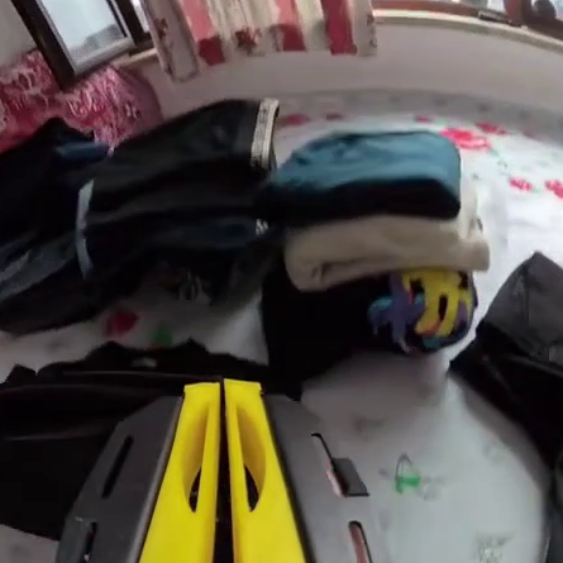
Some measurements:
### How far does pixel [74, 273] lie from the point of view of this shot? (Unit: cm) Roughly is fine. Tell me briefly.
Close to 69cm.

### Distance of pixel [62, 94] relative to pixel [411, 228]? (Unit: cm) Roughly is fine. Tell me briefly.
Approximately 147cm.

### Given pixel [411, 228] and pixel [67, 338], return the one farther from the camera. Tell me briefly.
Pixel [67, 338] is further.

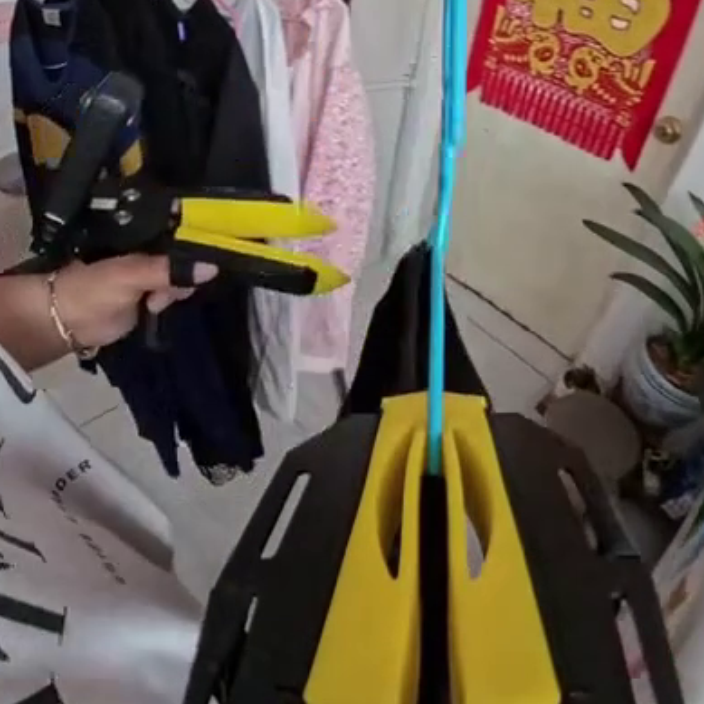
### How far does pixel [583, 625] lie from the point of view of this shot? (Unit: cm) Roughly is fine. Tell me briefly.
Close to 6cm.

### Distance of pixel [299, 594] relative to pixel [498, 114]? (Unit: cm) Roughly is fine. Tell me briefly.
Approximately 187cm.

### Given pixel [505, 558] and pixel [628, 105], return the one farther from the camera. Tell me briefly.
Pixel [628, 105] is further.

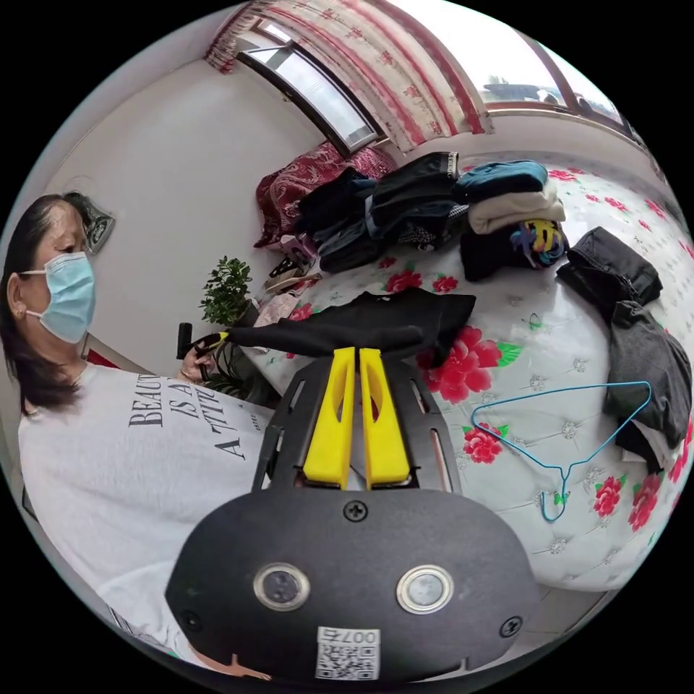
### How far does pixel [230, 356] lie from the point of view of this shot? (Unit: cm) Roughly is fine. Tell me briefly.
Close to 138cm.

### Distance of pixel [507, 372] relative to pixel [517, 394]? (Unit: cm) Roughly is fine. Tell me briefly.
Approximately 5cm.

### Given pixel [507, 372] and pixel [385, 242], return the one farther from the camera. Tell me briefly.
Pixel [385, 242] is further.

